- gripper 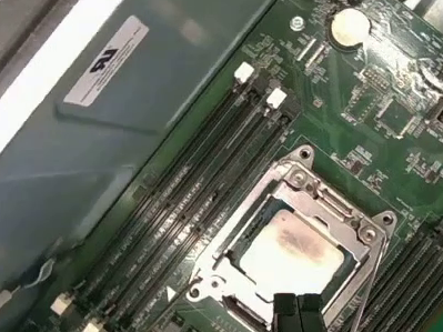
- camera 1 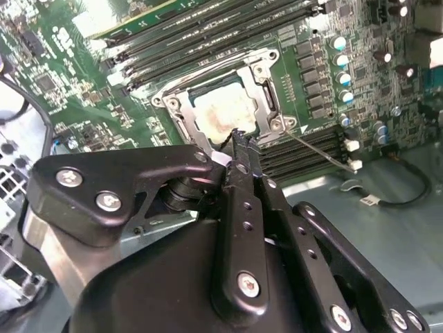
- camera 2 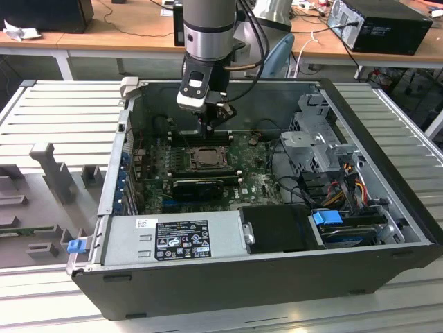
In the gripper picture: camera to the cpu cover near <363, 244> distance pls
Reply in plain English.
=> The depth is 221 mm.
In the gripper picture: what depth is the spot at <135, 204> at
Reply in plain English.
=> Its depth is about 240 mm.
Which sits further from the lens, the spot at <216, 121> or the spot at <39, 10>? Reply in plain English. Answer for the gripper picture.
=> Farther: the spot at <216, 121>
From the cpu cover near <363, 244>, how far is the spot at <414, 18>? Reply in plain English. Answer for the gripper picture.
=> approx 123 mm
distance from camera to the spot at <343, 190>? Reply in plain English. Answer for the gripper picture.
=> Around 228 mm.
